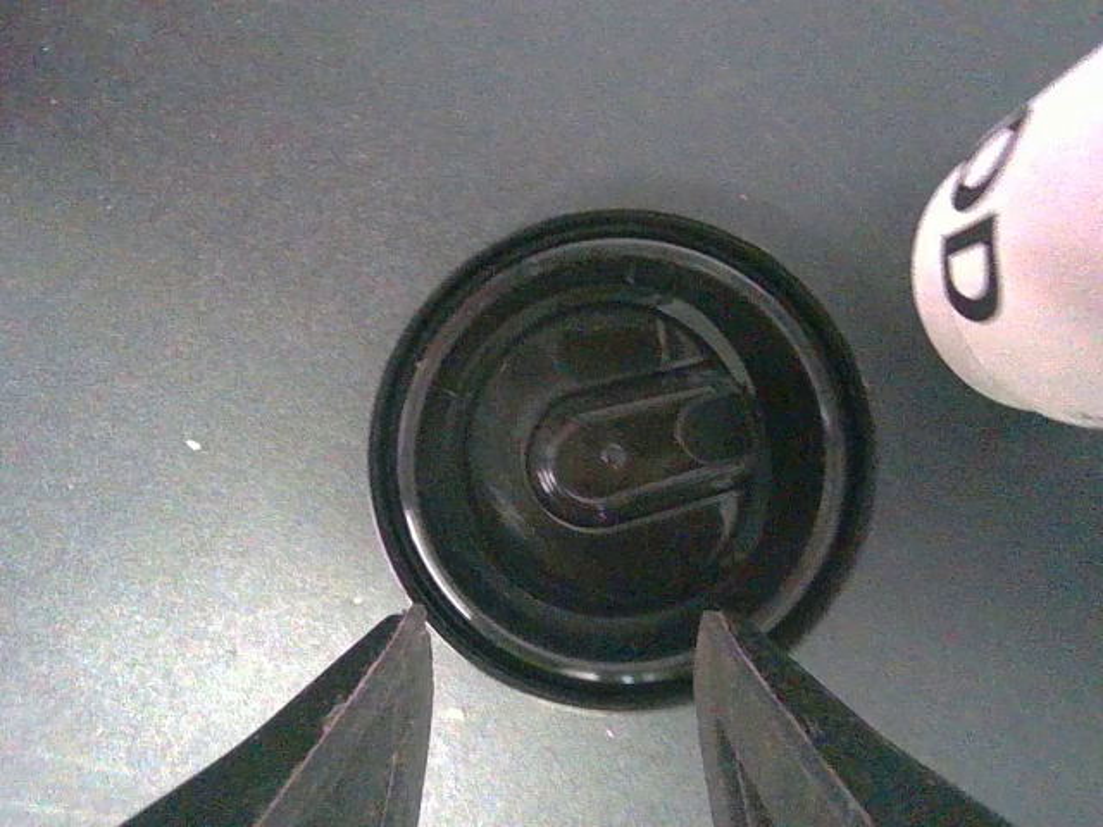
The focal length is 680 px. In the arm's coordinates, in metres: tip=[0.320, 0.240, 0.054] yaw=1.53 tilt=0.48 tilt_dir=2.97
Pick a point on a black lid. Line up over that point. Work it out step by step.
Black lid: at (623, 447)
Spot straight below the gripper: (550, 588)
Gap right in the picture ≈ 0.015 m
Gap up in the picture ≈ 0.028 m
Picture right, in the arm's axes = (cos(yaw), sin(yaw)) = (cos(1.53), sin(1.53)) = (0.041, 0.999)
Picture up, in the arm's axes = (-sin(yaw), cos(yaw)) = (-0.999, 0.041)
Move = gap right * picture right + gap up * picture up = 0.015 * (0.041, 0.999) + 0.028 * (-0.999, 0.041) = (-0.027, 0.016) m
Target = tip + move = (0.320, 0.240) + (-0.027, 0.016) = (0.293, 0.256) m
Distance to move = sqrt((-0.027)^2 + 0.016^2) = 0.031 m
Lined up to begin with (within 0.02 m)? 0.031 >= 0.02, so no
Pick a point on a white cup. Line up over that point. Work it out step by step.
White cup: at (1009, 236)
Spot straight below the gripper: (550, 588)
Gap right in the picture ≈ 0.073 m
Gap up in the picture ≈ 0.063 m
Picture right, in the arm's axes = (cos(yaw), sin(yaw)) = (cos(1.53), sin(1.53)) = (0.041, 0.999)
Picture up, in the arm's axes = (-sin(yaw), cos(yaw)) = (-0.999, 0.041)
Move = gap right * picture right + gap up * picture up = 0.073 * (0.041, 0.999) + 0.063 * (-0.999, 0.041) = (-0.060, 0.076) m
Target = tip + move = (0.320, 0.240) + (-0.060, 0.076) = (0.260, 0.316) m
Distance to move = sqrt((-0.060)^2 + 0.076^2) = 0.097 m
Lined up to begin with (within 0.02 m)? 0.097 >= 0.02, so no
